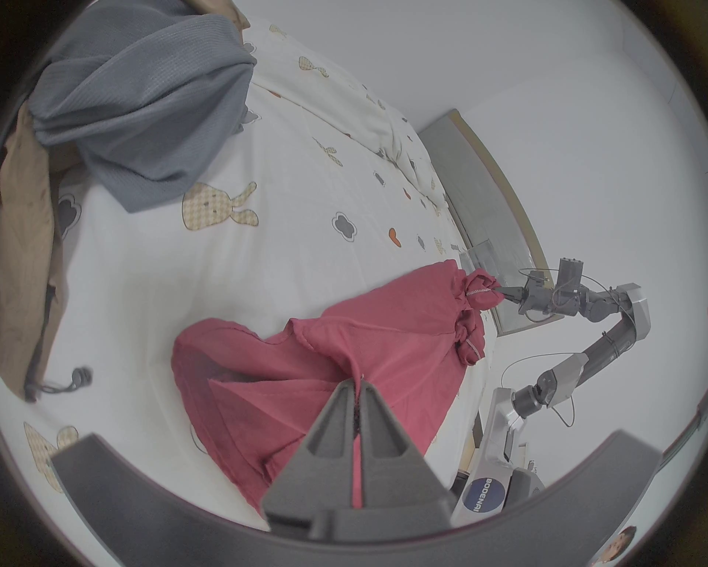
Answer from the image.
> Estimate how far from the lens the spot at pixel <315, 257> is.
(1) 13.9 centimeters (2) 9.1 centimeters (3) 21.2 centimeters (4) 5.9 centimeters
3
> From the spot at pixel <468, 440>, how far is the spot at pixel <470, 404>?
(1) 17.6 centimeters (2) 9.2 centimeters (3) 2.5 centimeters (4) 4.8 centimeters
2
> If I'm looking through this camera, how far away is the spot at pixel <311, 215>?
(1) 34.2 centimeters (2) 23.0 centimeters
2
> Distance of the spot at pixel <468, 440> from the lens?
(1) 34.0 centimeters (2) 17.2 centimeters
1
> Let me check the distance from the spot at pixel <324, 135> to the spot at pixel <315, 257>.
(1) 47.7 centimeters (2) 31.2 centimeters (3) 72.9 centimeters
2
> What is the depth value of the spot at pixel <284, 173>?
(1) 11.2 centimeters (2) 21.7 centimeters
2
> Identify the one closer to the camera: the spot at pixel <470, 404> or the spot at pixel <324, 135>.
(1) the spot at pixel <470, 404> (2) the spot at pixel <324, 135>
2
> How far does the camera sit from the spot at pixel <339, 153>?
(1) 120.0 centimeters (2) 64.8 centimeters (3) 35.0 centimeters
3
